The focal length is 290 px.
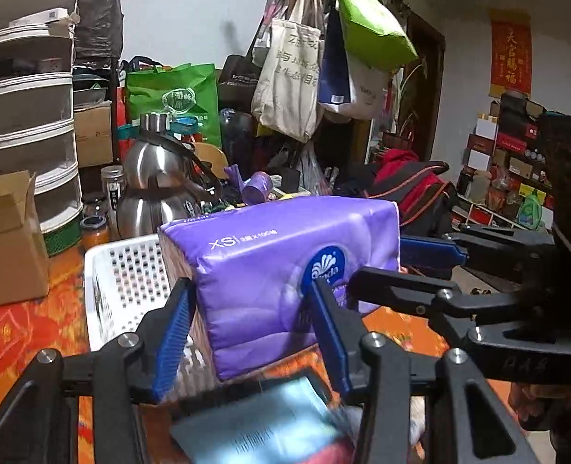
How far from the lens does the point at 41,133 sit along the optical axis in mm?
360

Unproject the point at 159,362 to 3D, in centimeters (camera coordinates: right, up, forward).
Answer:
(-3.4, -3.7, 6.9)

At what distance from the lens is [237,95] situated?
115.7 centimetres

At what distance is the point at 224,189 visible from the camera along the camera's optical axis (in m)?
0.726

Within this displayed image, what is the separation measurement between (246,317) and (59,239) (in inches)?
22.70

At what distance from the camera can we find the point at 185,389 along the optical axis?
27.0 centimetres

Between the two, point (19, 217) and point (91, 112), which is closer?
point (19, 217)

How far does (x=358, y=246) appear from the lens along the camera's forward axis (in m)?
0.140

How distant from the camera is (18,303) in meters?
0.328

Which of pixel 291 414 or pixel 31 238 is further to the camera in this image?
pixel 31 238

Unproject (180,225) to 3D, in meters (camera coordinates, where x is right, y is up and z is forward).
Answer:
(-0.056, 0.003, 0.147)

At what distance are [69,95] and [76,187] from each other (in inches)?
8.02

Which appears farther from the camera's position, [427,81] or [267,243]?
[427,81]

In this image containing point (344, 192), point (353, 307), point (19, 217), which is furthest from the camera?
point (344, 192)

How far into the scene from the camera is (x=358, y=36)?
2.179 feet

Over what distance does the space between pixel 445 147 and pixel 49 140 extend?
3.359m

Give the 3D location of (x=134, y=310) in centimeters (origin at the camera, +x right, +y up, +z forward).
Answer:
(-22.7, -12.6, 38.7)

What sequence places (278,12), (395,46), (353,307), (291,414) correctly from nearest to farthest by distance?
(353,307), (291,414), (395,46), (278,12)

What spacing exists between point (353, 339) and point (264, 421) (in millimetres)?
218

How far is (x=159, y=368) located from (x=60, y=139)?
568mm

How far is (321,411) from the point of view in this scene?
256 millimetres

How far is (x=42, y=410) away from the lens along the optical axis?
40 mm

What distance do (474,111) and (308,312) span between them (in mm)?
3237
